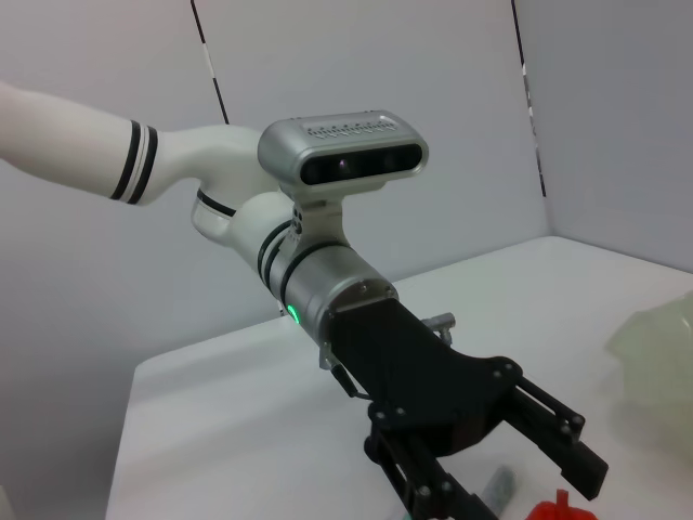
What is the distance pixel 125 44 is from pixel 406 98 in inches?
13.94

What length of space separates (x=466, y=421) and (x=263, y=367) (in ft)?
1.477

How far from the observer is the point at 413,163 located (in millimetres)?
378

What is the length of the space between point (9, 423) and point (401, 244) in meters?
0.561

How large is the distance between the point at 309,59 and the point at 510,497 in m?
0.602

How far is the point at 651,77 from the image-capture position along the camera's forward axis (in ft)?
2.189

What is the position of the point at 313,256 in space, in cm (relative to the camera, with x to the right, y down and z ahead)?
(-2.6, -0.4, 42.0)

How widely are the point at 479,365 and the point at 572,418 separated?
50mm

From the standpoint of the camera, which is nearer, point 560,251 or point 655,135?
point 655,135

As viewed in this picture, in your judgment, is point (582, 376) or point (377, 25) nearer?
point (582, 376)

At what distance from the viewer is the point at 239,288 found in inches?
34.65

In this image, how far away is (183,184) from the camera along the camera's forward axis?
83.3 cm

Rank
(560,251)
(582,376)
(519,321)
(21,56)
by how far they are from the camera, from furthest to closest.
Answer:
(560,251), (21,56), (519,321), (582,376)

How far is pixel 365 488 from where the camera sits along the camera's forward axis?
1.510ft

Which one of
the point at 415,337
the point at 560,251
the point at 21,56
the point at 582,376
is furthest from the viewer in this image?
the point at 560,251

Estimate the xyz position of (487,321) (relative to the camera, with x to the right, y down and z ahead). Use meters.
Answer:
(0.143, 0.063, 0.699)

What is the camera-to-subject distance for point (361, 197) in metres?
0.886

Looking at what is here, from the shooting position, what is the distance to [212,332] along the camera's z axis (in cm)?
88.4

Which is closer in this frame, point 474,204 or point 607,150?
point 607,150

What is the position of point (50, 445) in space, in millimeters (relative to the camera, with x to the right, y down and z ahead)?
(-396, 240, 864)

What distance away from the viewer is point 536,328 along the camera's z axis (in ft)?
2.139

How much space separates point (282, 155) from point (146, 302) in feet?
1.838

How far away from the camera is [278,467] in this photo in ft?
1.689
